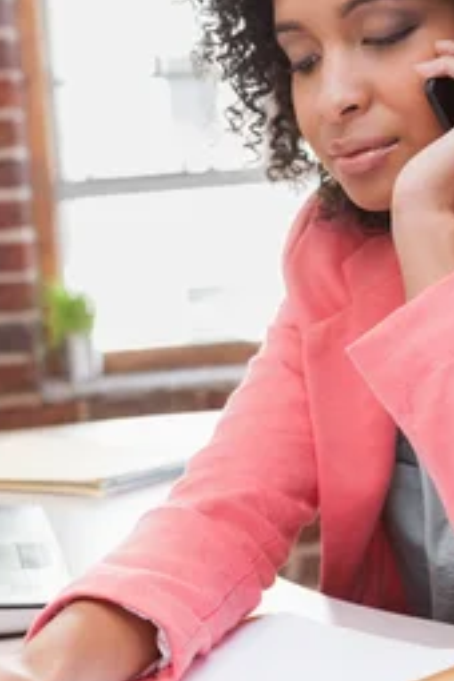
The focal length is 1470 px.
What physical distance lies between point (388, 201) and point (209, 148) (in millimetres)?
2114

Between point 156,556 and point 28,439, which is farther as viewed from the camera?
point 28,439

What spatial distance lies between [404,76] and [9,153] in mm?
1967

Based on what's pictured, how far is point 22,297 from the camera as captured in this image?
9.82ft

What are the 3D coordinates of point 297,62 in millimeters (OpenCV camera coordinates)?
(55, -216, 1138)

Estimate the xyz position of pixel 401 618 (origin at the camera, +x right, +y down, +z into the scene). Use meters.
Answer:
(0.12, 0.19, 0.99)

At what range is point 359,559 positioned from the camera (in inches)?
43.9

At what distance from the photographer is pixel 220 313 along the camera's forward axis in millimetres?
3200

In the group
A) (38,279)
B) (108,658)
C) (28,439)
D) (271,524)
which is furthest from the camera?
(38,279)

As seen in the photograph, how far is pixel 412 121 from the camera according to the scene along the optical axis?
3.57 feet

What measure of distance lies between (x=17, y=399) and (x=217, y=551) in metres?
2.08

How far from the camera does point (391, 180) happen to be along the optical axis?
3.65 ft

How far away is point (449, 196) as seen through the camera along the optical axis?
1005 mm

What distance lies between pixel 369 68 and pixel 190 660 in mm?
462

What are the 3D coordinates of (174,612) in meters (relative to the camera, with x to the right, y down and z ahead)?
(-0.03, 0.16, 0.88)

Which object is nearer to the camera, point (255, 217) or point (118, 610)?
point (118, 610)

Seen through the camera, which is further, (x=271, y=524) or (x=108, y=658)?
(x=271, y=524)

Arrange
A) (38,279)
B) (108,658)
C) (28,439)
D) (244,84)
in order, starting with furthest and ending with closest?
(38,279) > (28,439) > (244,84) > (108,658)

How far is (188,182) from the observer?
3202 mm

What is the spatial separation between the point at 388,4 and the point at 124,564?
1.51ft

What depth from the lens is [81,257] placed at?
10.5ft

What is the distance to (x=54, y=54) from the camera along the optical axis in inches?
124

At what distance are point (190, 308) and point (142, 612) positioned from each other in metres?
2.35
